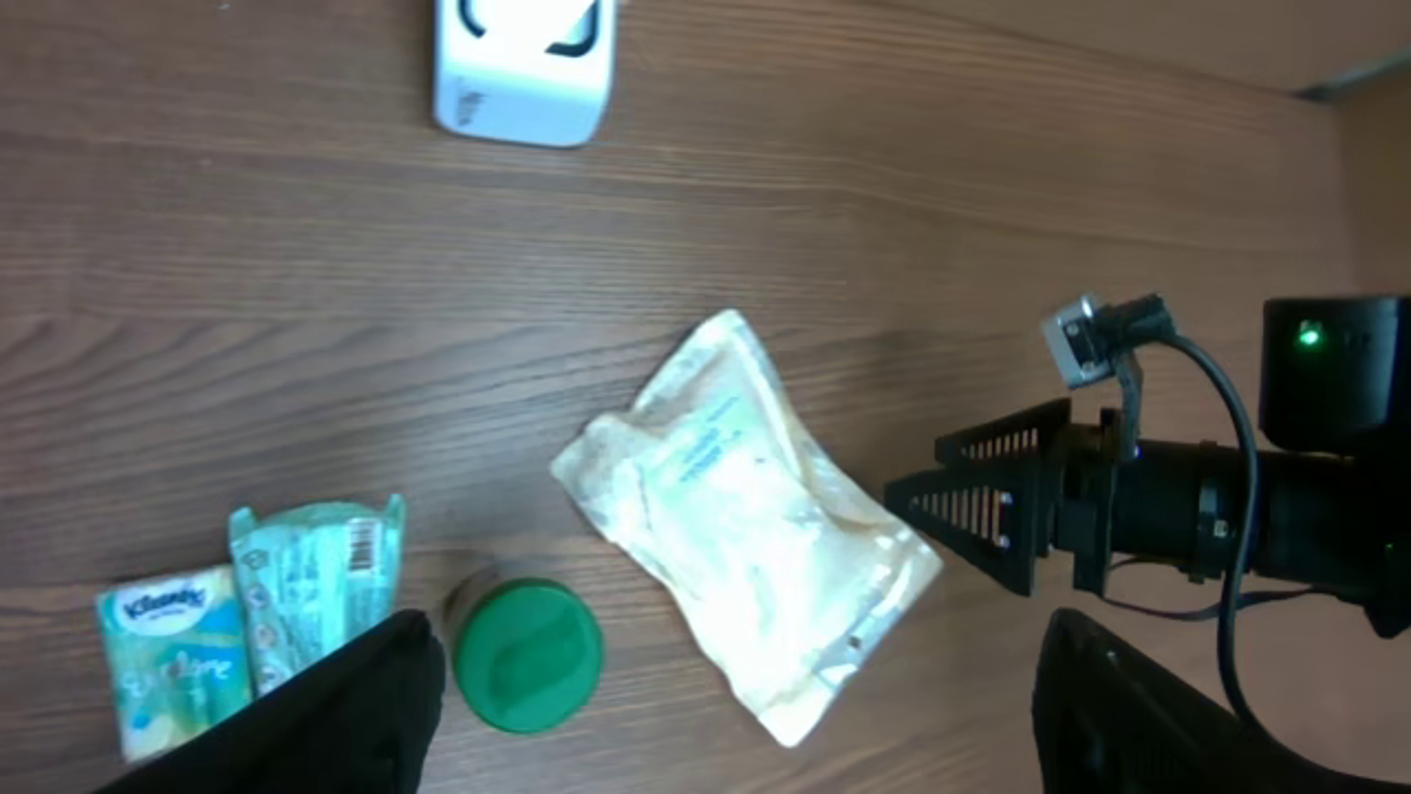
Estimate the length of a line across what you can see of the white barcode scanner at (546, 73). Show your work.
Real size ≈ 9.0 cm
Endpoints: (435, 73), (611, 73)
Apparent size = 611 − 435 = 176 px
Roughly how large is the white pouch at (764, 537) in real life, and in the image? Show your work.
Real size ≈ 22.0 cm
Endpoints: (643, 391), (865, 657)
Apparent size = √((865 − 643)² + (657 − 391)²) = 346 px
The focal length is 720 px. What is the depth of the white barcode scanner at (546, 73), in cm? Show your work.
Depth = focal length × real size / apparent size = 720 × 9.0 / 176 = 36.8 cm
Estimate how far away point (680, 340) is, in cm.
45.2
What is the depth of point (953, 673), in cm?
50.9
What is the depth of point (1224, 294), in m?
0.67
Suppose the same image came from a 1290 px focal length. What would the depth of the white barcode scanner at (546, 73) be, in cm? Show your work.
Depth = focal length × real size / apparent size = 1290 × 9.0 / 176 = 66.0 cm
